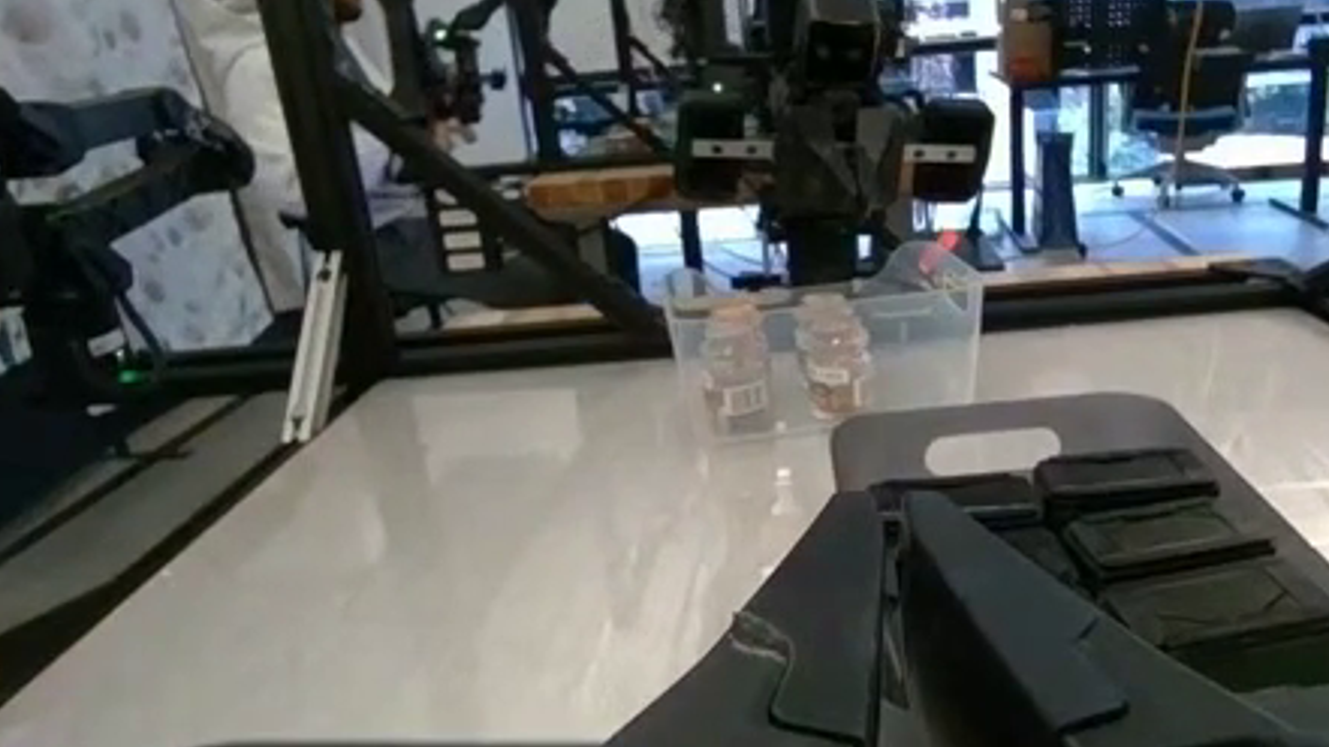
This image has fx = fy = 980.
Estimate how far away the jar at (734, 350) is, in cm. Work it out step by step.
Real span ≈ 7.9 cm
Edge pixels: (731, 305), (740, 431)
Span in the image = √((740 − 731)² + (431 − 305)²) = 126 px
Distance from the camera = focal length × real span ÷ span in the image = 980 × 7.9 ÷ 126 = 61.4 cm
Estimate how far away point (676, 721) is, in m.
0.060
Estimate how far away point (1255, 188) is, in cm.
387.1
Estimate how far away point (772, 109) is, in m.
0.555
